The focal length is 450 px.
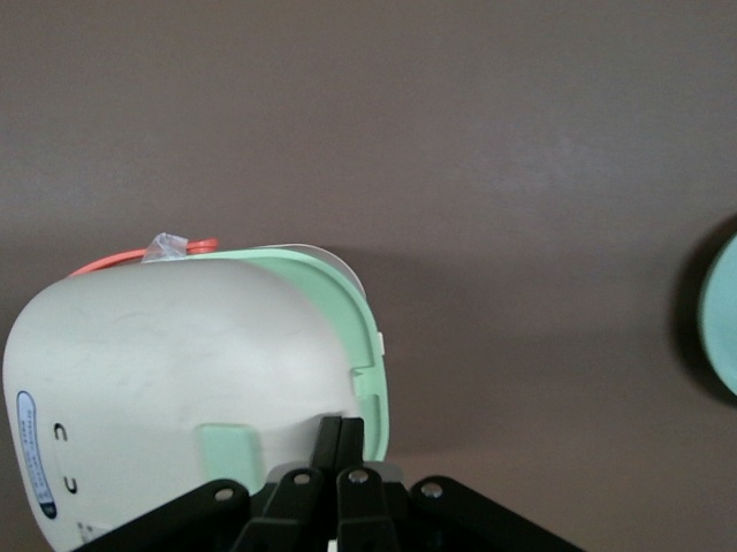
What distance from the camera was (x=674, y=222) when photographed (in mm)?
397

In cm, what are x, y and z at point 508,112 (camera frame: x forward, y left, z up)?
(38.1, -11.6, 14.2)

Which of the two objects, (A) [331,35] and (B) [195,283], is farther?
(A) [331,35]

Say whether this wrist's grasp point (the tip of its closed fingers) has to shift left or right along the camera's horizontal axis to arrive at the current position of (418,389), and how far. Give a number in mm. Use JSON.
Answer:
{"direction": "right", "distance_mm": 51}

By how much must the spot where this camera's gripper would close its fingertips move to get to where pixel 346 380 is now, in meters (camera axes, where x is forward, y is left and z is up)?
(0.001, 0.000, 0.017)

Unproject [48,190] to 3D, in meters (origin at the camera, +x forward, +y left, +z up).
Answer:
(0.378, 0.280, 0.075)

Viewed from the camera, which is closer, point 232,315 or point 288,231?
point 232,315

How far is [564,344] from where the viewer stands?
0.407m

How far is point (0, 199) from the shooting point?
37.8 centimetres

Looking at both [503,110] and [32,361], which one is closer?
[32,361]

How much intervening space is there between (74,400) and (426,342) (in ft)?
0.965

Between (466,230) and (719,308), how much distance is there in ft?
0.772

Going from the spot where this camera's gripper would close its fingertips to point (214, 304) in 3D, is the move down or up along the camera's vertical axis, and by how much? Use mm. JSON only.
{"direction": "up", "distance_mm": 44}

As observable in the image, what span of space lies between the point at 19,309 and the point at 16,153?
0.448 feet

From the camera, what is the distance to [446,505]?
0.312ft

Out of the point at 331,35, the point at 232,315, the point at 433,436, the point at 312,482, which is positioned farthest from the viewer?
the point at 433,436

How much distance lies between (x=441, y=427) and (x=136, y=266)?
32.5 cm

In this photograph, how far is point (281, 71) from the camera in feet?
1.218

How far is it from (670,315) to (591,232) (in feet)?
0.362

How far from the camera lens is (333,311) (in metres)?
0.160

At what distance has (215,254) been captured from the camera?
6.83 inches

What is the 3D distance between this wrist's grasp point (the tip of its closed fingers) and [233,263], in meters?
0.071

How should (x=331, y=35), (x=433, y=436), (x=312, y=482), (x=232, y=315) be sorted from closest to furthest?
(x=312, y=482) < (x=232, y=315) < (x=331, y=35) < (x=433, y=436)

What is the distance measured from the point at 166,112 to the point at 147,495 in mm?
322

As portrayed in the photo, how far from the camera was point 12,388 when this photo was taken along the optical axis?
0.521ft

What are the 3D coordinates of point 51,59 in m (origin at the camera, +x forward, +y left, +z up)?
(0.365, 0.268, 0.181)

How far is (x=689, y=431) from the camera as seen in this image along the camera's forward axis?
0.420 meters
